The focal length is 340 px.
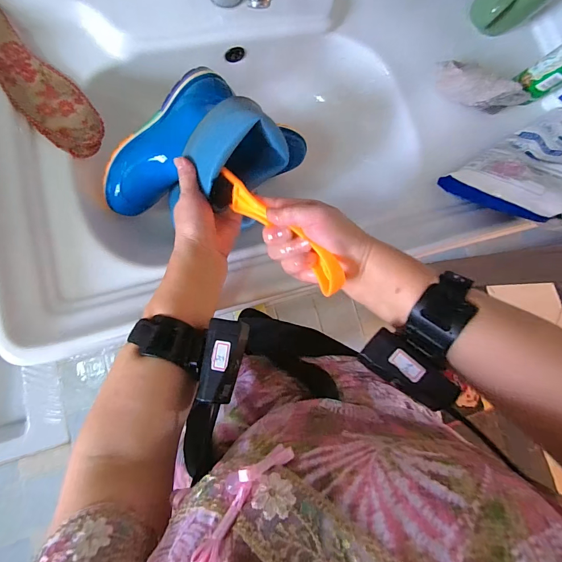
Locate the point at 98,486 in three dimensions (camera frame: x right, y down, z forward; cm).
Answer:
(-12.7, 13.7, 23.5)

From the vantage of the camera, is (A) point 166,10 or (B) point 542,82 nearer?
(A) point 166,10

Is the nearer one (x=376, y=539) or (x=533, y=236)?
(x=376, y=539)

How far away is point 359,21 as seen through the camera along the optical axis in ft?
1.767

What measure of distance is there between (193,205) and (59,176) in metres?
0.191

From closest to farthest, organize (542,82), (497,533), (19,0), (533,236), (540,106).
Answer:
(497,533) → (19,0) → (542,82) → (540,106) → (533,236)

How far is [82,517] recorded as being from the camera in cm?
21.1

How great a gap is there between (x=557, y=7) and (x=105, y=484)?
0.877m

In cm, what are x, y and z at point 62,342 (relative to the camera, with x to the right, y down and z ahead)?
(-23.2, 6.3, 33.9)

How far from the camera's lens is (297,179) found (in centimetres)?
55.3

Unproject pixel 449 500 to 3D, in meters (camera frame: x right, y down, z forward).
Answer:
(0.079, 0.104, 0.189)

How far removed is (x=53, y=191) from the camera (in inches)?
14.47

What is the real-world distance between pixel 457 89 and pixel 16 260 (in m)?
0.607

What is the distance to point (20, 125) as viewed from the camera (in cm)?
34.7

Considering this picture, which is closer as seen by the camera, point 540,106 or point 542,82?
point 542,82

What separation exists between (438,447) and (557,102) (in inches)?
23.04

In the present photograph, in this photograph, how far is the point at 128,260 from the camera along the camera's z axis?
433mm

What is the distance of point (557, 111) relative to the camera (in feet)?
1.777

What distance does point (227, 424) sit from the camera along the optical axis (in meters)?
0.368

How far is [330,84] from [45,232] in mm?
451

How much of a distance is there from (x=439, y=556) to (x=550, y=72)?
595 millimetres

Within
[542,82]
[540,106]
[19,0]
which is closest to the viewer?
[19,0]

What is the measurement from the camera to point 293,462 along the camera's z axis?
213mm
